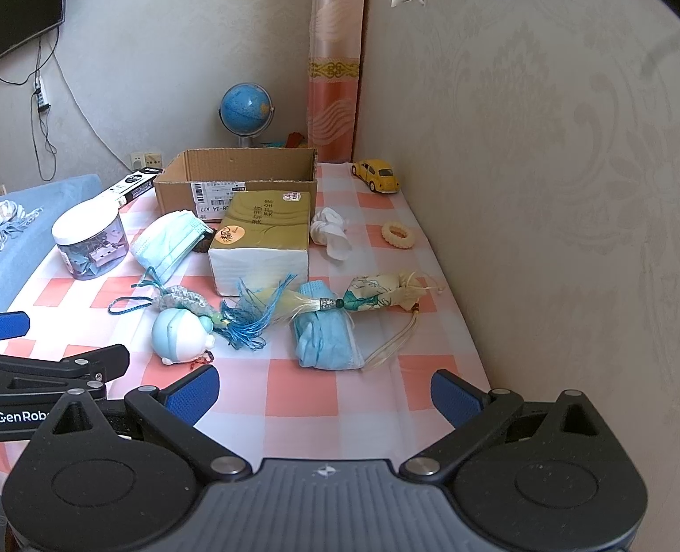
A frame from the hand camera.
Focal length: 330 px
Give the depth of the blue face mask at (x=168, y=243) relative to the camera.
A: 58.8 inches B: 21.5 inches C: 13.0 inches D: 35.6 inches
C
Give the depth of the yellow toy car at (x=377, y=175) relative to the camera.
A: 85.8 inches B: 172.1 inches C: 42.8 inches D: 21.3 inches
D
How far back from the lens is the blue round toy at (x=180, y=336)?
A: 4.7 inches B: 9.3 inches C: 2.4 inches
B
